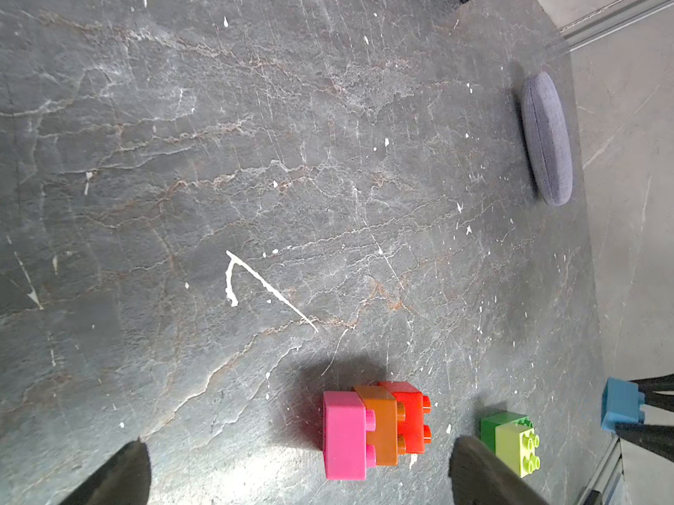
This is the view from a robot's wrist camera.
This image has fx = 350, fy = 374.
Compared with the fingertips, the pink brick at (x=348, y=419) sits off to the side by 23 mm to the right.
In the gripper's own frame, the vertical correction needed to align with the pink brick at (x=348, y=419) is 48 mm down.
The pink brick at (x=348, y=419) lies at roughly 166 mm from the camera.
